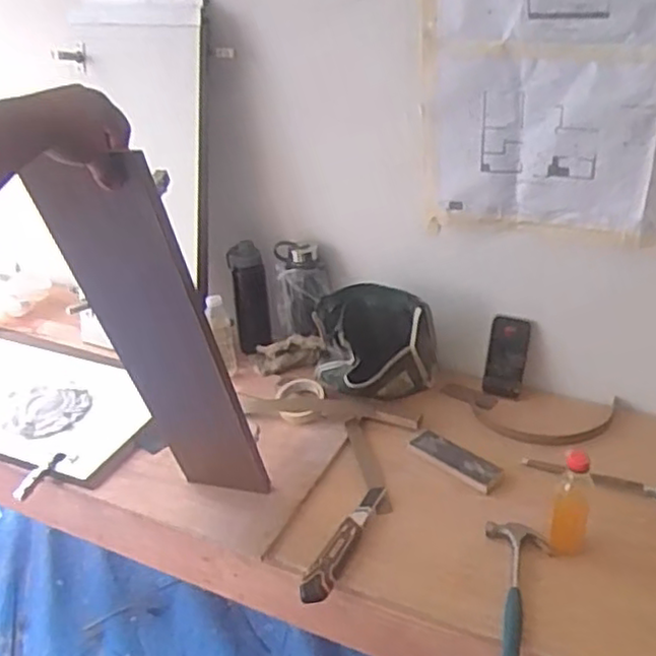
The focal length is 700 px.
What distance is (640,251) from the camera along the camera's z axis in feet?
3.913

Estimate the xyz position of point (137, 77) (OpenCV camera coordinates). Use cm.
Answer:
(-40.6, -53.4, 148.6)

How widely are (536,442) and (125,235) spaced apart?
2.781ft

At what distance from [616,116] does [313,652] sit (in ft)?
4.234

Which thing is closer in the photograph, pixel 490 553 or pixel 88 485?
pixel 490 553

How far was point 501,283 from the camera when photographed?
1.365 m

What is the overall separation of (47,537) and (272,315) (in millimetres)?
1021

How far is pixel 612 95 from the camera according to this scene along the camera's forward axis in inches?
42.69

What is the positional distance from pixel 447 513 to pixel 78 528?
692mm

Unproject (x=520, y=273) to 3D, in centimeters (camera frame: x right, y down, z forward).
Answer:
(36.7, -10.4, 133.0)

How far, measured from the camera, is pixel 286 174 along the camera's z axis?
1.746 m

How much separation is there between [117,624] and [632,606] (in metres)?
1.273

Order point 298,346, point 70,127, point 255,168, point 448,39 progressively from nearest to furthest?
1. point 70,127
2. point 448,39
3. point 298,346
4. point 255,168

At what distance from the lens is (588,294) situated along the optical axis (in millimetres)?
1281

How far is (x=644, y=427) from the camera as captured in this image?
1282 mm

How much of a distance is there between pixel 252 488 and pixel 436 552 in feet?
1.075

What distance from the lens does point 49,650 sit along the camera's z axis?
1711mm

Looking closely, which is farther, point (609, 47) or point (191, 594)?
point (191, 594)

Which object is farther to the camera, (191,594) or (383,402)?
(191,594)

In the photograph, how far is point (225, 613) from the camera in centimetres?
172.0

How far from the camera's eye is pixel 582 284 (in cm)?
127.7

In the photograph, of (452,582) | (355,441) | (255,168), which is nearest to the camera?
(452,582)

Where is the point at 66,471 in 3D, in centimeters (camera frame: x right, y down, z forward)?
(-47.8, 26.3, 127.4)
